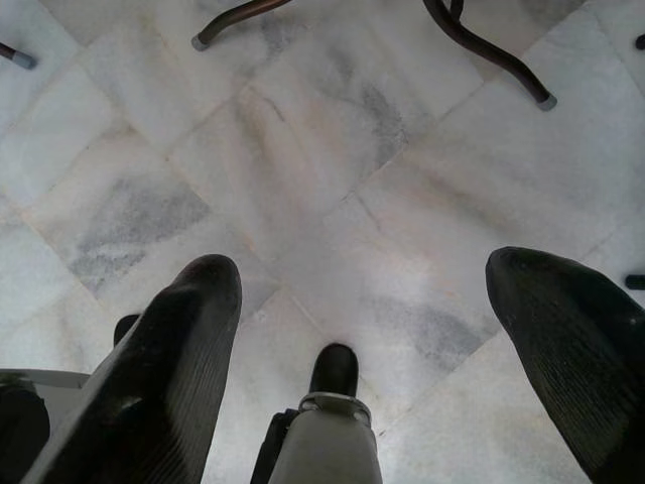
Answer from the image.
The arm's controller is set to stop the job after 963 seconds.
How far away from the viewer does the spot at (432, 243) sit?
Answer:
67.4 cm
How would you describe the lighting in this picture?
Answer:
Dim, with a soft sheen
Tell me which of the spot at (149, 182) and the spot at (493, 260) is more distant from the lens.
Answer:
the spot at (149, 182)
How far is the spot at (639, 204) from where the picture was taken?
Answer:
66.5 cm
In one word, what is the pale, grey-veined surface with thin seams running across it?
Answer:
Floor
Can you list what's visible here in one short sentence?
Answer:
There are black ribbed gripper fingers, a grey part with a black rounded tip, curved brown furniture legs with grey end caps, and a marble-like tiled floor.
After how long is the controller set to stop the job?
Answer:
963 seconds
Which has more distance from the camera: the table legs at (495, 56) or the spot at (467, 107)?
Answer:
the spot at (467, 107)
